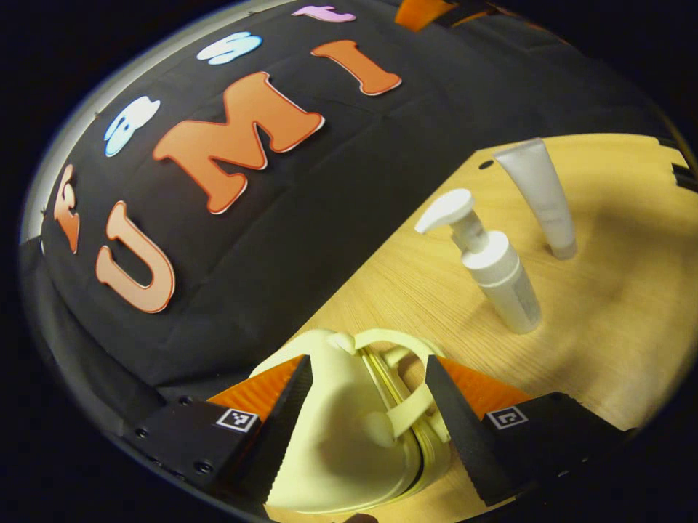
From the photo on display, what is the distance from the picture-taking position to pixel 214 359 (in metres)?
0.623

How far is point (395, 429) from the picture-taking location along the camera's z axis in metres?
0.133

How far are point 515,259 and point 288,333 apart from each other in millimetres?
665

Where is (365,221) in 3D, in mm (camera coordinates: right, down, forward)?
(45, -125, 636)

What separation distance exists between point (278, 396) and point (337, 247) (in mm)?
559

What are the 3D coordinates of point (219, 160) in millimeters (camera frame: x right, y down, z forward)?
(-326, -286, 465)

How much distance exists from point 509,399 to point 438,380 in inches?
1.93

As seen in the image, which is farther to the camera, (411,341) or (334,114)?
(334,114)

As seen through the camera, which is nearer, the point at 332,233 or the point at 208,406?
the point at 208,406

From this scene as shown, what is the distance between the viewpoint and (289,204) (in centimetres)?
56.6

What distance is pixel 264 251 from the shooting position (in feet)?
1.915

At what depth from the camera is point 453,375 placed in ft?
0.348

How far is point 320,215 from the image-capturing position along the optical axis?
59.7 centimetres

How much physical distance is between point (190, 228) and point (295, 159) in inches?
13.34

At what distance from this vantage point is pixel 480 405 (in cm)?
7.1

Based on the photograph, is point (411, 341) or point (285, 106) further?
point (285, 106)

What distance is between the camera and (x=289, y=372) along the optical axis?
0.119 metres

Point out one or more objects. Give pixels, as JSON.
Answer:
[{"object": "wooden table", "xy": [629, 342]}]
